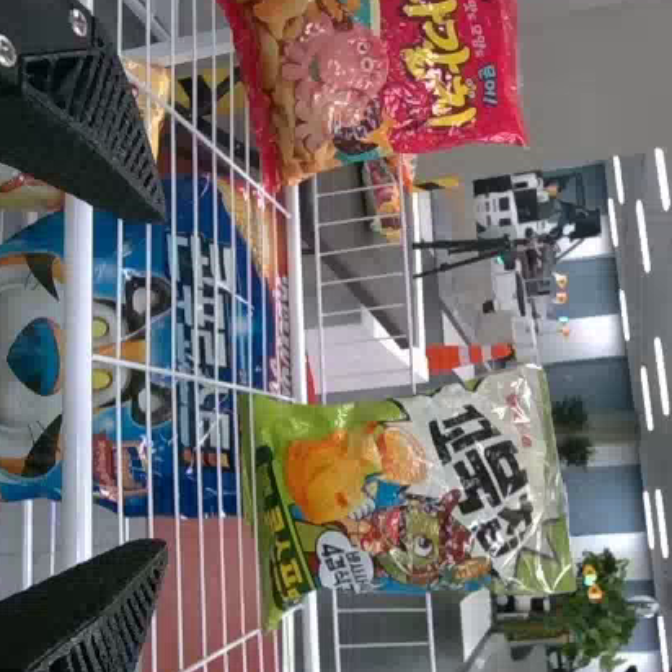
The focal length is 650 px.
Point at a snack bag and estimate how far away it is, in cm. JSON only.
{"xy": [359, 75], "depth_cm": 48.9}
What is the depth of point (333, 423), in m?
0.465
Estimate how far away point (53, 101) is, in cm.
11.4
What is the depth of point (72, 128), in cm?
12.0
